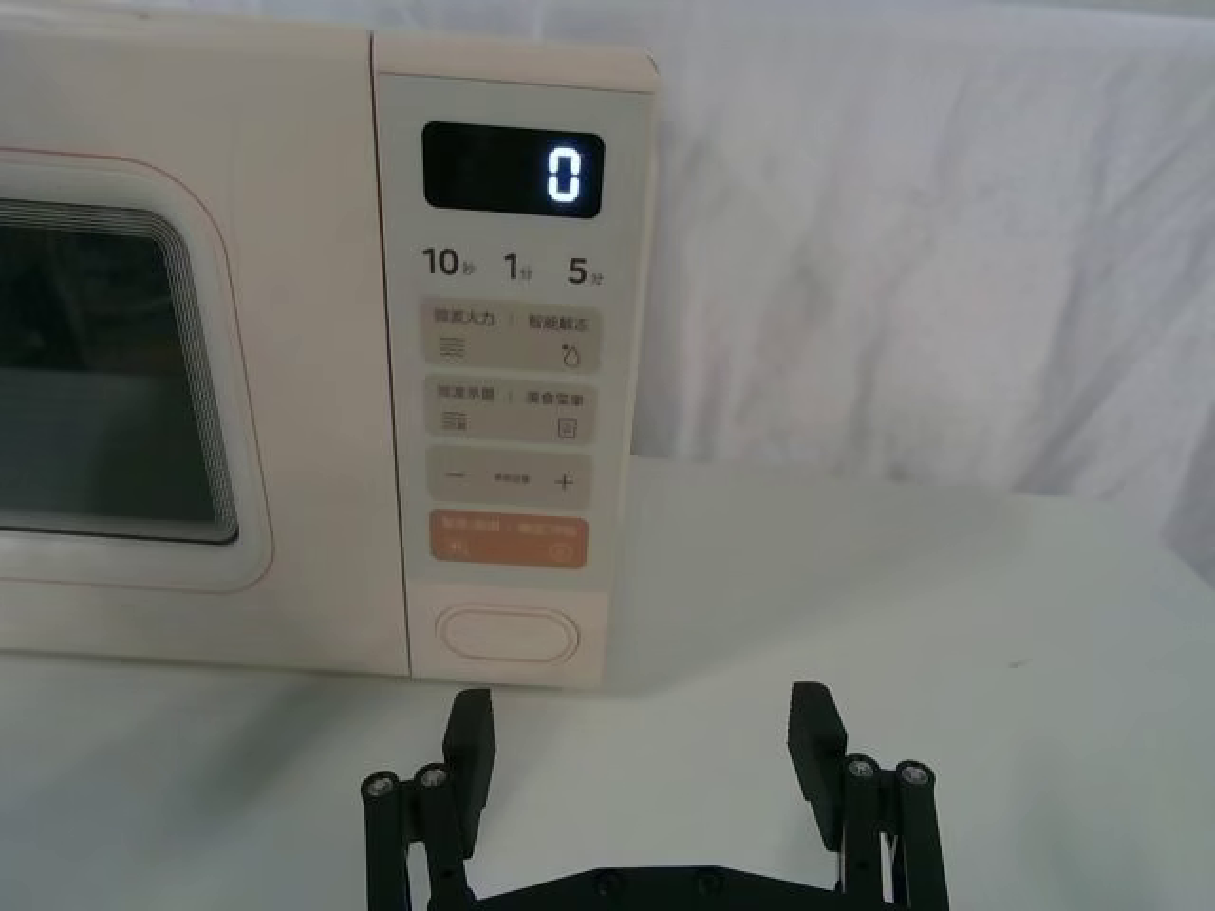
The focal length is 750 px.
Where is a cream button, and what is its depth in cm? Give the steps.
Location: (505, 634)
Edges: (439, 633), (579, 633)
Apparent size = 579 − 439 = 140 px
Real size ≈ 6.4 cm
Distance from the camera = focal length × real size ÷ apparent size = 750 × 6.4 ÷ 140 = 34.3 cm
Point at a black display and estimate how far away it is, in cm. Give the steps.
Location: (511, 171)
Edges: (423, 163), (603, 177)
Apparent size = √((603 − 423)² + (177 − 163)²) = 181 px
Real size ≈ 5.8 cm
Distance from the camera = focal length × real size ÷ apparent size = 750 × 5.8 ÷ 181 = 24.0 cm
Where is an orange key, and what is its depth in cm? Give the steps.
Location: (505, 543)
Edges: (430, 534), (586, 544)
Apparent size = √((586 − 430)² + (544 − 534)²) = 156 px
Real size ≈ 6.5 cm
Distance from the camera = focal length × real size ÷ apparent size = 750 × 6.5 ÷ 156 = 31.2 cm
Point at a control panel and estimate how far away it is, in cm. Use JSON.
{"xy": [509, 382], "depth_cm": 27.9}
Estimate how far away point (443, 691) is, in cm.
35.8
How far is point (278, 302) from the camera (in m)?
0.266
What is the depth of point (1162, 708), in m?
0.386
